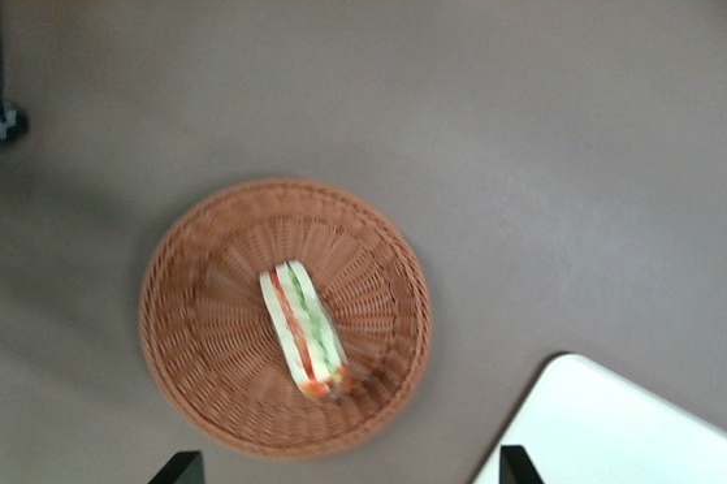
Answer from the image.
A snug case is made for the round reddish-brown basket located at (208, 342) and another for the sandwich. Which case should the gripper reach for to store the round reddish-brown basket located at (208, 342), the smaller box or the bigger box?
Answer: the bigger box
If a report wrongly lists one of the sandwich or the round reddish-brown basket located at (208, 342) as the smaller, which one does it list?
Answer: the round reddish-brown basket
From the viewpoint of someone looking back toward the camera, is the cream tray located at (637, 466) on their left or right?
Answer: left
